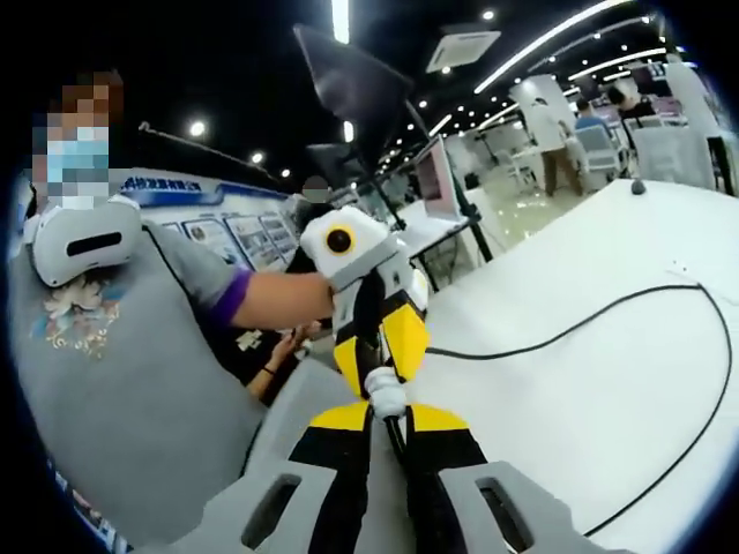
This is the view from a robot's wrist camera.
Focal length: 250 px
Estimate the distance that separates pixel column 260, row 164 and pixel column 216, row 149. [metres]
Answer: 0.975 m
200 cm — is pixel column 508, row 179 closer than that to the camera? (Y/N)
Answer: N
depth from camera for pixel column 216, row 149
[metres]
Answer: 1.922 m
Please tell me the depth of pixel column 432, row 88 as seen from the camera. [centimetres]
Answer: 332.4 cm
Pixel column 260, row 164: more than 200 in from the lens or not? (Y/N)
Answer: N
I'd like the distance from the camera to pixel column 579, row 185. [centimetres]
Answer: 244.6 cm
